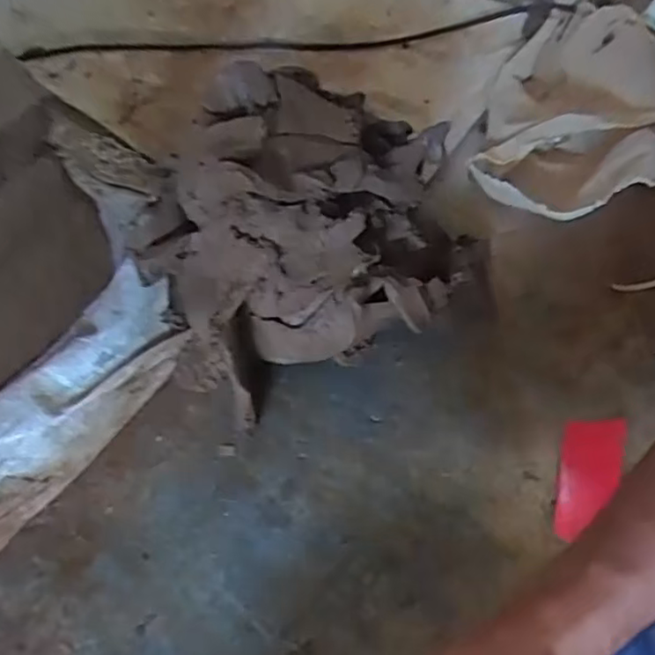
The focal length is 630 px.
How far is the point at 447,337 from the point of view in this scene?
588mm

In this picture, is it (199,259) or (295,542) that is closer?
(295,542)

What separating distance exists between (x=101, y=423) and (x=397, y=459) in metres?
0.26

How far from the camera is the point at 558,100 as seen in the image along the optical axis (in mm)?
738

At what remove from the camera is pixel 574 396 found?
555 mm

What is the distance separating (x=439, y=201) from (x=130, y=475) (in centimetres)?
40.4

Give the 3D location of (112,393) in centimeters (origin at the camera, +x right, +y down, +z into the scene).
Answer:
(-19.0, 5.8, 55.9)

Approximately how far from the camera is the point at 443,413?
55.3cm

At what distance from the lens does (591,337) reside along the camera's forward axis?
58.5cm

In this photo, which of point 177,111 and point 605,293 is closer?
point 605,293

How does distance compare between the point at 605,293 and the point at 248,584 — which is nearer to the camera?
the point at 248,584

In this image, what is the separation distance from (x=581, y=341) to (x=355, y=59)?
1.478 ft

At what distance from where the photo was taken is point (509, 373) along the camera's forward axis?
570 mm

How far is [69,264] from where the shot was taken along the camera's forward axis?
21.81 inches

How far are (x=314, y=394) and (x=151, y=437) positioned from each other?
14.5cm

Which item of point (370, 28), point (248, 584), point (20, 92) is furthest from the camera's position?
point (370, 28)

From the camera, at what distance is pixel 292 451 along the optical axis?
0.54 metres

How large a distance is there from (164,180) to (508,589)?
1.404ft

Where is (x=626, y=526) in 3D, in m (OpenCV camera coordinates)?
(0.147, 0.098, 0.313)

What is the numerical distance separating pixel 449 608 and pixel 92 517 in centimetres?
29.0

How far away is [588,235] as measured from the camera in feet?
2.07

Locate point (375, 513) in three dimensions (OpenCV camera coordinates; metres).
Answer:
(0.038, 0.149, 0.508)

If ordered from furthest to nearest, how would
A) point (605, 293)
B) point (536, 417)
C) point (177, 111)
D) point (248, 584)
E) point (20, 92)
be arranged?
point (177, 111), point (605, 293), point (536, 417), point (248, 584), point (20, 92)
